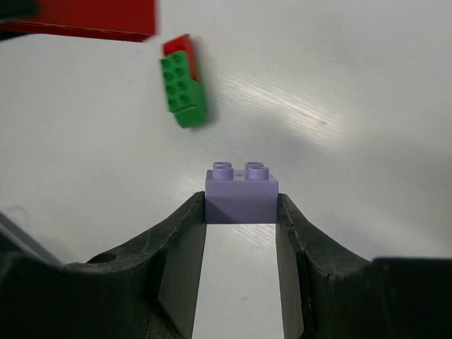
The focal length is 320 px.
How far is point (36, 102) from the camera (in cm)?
47.6
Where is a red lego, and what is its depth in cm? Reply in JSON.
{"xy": [81, 5], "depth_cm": 12.0}
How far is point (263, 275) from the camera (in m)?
0.342
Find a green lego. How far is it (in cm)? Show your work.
Location: (185, 94)
Edges: (176, 52), (191, 126)
Size in the image = sqrt((191 - 176)^2 + (126 - 52)^2) = 76 px
Physical size ≈ 8.3 cm
Distance = focal length * physical size / size in the image = 320 * 8.3 / 76 = 34.9 cm
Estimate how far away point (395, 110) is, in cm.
30.5
